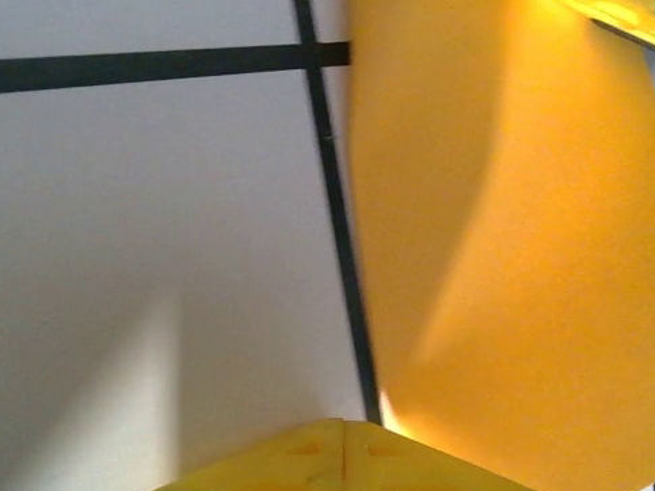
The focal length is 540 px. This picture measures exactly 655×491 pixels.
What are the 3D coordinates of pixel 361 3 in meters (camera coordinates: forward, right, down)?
(0.094, 0.006, -0.042)

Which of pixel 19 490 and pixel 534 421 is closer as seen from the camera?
pixel 19 490

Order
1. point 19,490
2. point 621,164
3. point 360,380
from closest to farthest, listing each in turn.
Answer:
1. point 19,490
2. point 360,380
3. point 621,164

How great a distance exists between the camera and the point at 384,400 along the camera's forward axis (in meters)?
0.102

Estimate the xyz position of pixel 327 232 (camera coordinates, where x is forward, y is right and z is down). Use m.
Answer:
(0.093, 0.000, -0.002)

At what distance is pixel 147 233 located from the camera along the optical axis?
0.249 feet

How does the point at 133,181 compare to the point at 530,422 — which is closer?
the point at 133,181

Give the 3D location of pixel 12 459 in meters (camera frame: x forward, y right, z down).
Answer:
(0.068, -0.040, 0.027)

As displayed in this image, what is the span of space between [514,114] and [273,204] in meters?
0.059

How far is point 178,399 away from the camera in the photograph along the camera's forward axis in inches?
3.13

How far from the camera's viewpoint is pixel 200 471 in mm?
74

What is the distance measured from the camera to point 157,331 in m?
0.077

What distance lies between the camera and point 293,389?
9.1 centimetres

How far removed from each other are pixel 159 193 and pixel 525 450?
0.286 ft

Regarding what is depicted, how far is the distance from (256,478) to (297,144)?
51 millimetres

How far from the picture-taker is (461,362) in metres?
0.107

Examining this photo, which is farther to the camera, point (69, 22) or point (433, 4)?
point (433, 4)

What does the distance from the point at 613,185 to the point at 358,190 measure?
6.7cm

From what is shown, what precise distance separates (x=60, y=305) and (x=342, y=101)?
0.055 metres

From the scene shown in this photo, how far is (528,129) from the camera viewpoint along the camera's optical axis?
11.5 centimetres

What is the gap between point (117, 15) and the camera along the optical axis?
7.2 cm

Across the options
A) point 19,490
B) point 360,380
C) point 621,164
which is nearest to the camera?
point 19,490
